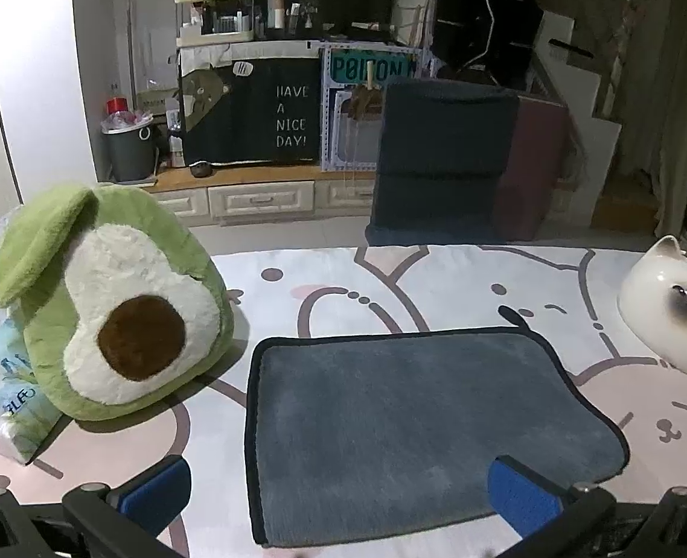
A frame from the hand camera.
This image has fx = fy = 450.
[request] Check which of the cartoon-print tablecloth at (401, 289) and the avocado plush at (111, 307) is farther from the camera.
[reply] It would be the cartoon-print tablecloth.
[request] Check which of the point at (292, 397) and the point at (294, 228) is farther from the camera.
[reply] It would be the point at (294, 228).
[request] Check which of the grey towel at (413, 415) and the point at (654, 157) is farther from the camera.
[reply] It would be the point at (654, 157).
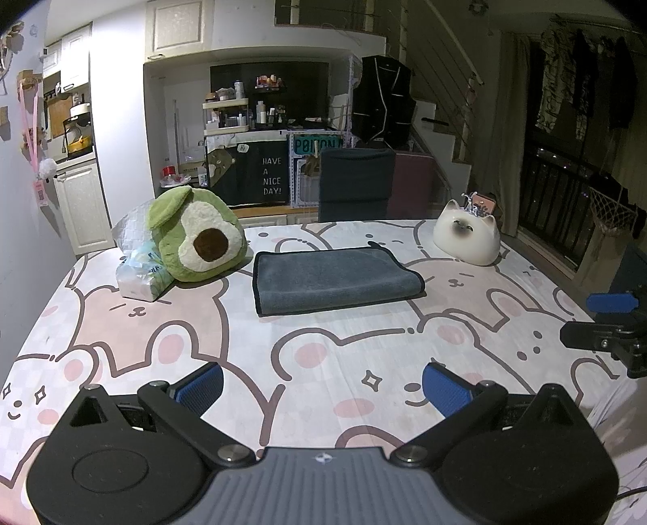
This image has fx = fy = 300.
[request] Check which of the point at (143, 130) and the folded grey microfibre towel at (334, 280) is farther from the camera.
[reply] It would be the point at (143, 130).
[request] Check which of the point at (207, 56) and the point at (332, 300) is farther from the camera.
[reply] It would be the point at (207, 56).
[request] Check which of the point at (101, 295) and the point at (89, 151) is farther from the camera.
[reply] It would be the point at (89, 151).
